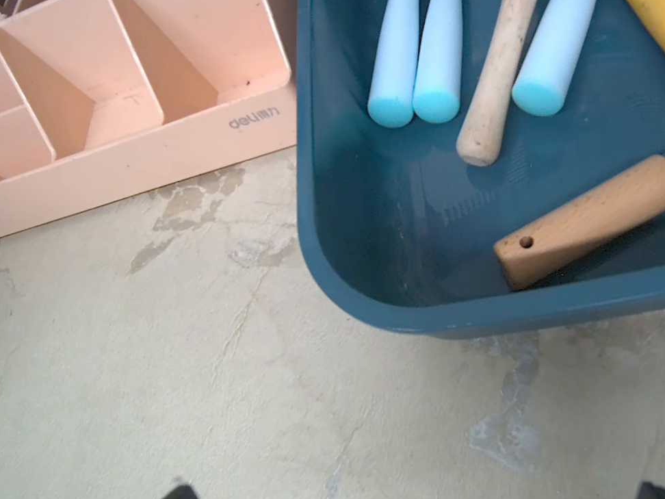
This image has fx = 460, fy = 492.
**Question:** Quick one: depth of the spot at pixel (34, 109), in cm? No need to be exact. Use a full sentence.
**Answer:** From the lens, the spot at pixel (34, 109) is about 32 cm away.

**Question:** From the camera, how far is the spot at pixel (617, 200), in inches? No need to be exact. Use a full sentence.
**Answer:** From where the picture was taken, the spot at pixel (617, 200) is about 7 in away.

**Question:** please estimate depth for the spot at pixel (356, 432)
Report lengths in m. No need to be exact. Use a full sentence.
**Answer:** The spot at pixel (356, 432) is at a depth of 0.21 m.

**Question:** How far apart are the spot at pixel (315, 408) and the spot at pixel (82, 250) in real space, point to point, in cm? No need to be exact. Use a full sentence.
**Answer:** Taking depth into account, the spot at pixel (315, 408) and the spot at pixel (82, 250) are 22 cm apart.

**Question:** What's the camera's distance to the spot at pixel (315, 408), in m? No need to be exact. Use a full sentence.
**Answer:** Along the camera's viewing axis, the spot at pixel (315, 408) is 0.23 m out.

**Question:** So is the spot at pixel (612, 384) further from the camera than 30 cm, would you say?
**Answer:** No

